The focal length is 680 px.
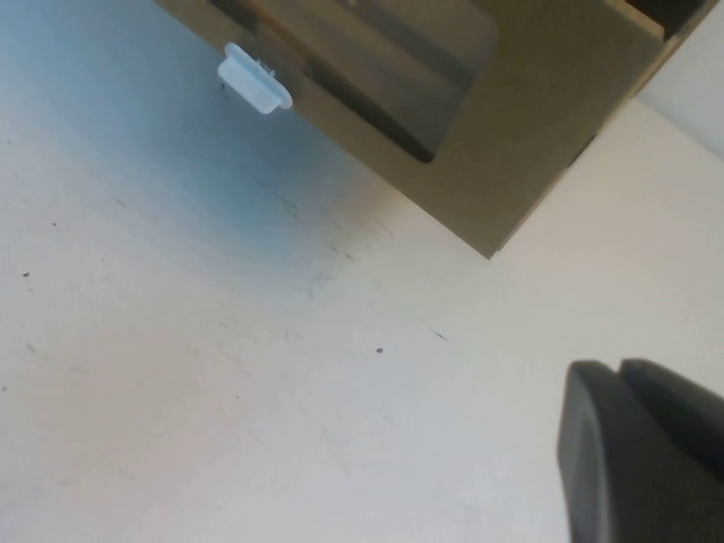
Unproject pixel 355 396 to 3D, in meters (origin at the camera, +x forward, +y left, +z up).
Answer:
(0.390, -0.002, -0.067)

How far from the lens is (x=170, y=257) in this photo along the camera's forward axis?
1.331 ft

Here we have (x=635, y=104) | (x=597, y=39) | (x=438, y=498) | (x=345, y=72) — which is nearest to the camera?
(x=597, y=39)

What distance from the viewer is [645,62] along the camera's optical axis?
8.29 inches

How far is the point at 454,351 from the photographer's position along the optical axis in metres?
0.433

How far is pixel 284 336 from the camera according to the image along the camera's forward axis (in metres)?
0.398

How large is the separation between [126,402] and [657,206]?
1.592 feet

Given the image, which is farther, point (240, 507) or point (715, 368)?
point (715, 368)

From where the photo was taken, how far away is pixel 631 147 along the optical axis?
657 mm

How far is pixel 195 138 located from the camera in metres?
0.473

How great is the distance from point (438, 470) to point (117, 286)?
205 mm

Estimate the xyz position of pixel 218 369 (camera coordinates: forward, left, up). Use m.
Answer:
(0.371, 0.073, -0.049)

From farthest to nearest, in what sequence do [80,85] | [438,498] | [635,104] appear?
[635,104] → [80,85] → [438,498]

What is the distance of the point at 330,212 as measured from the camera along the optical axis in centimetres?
47.3

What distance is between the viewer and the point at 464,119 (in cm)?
27.0

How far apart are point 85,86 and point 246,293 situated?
0.193 meters

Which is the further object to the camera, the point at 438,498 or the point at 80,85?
the point at 80,85

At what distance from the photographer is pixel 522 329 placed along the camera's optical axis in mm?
465

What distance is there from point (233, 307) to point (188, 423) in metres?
0.078

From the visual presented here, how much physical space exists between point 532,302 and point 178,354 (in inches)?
9.87

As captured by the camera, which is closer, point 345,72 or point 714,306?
point 345,72

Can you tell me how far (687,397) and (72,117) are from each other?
0.435 m

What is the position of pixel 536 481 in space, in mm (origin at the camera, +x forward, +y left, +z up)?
(395, -106, -116)
